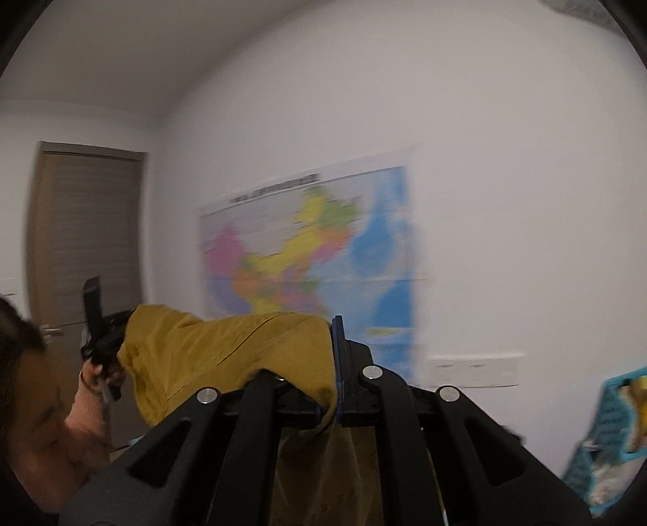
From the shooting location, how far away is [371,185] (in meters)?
0.657

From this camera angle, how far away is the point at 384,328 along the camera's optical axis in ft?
2.140

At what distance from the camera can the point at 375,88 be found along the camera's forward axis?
2.044ft

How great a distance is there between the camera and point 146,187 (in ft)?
4.652

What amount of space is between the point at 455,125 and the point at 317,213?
0.484 metres

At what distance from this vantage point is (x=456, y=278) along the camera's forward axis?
0.552 m

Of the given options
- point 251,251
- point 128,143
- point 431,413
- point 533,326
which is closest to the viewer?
point 431,413

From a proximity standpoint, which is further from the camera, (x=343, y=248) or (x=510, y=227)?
(x=343, y=248)

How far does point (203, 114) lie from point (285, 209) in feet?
3.006

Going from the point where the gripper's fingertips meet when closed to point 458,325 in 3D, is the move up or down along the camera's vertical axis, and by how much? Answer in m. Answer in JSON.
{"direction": "down", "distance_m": 0.119}

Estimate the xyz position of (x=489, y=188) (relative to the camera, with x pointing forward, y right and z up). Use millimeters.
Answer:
(494, 403, 185)

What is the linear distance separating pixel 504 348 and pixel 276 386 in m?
0.649

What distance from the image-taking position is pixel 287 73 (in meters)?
0.789

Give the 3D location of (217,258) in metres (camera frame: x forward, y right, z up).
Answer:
(1.006, -0.465, 0.022)

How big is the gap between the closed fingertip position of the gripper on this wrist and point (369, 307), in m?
0.563

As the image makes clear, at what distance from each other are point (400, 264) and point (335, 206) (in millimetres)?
252

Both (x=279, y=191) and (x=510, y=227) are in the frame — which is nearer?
(x=510, y=227)

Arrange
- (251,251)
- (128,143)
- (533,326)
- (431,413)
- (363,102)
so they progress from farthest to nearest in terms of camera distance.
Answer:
1. (128,143)
2. (251,251)
3. (363,102)
4. (533,326)
5. (431,413)

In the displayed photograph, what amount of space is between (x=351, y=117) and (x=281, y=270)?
548 millimetres

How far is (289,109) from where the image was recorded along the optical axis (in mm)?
789

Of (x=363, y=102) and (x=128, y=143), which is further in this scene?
(x=128, y=143)

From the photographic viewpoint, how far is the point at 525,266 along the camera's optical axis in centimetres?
45.7

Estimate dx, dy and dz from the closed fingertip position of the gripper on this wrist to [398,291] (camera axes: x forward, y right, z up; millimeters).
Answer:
(502, 190, -36)

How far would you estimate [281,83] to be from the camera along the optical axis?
2.646 ft

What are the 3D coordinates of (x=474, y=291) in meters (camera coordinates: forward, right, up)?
(0.529, 0.367, -0.069)

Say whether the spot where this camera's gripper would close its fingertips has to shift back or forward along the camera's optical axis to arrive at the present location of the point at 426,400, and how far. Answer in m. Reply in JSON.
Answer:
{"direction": "back", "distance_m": 0.061}

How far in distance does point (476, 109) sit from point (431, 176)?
0.810ft
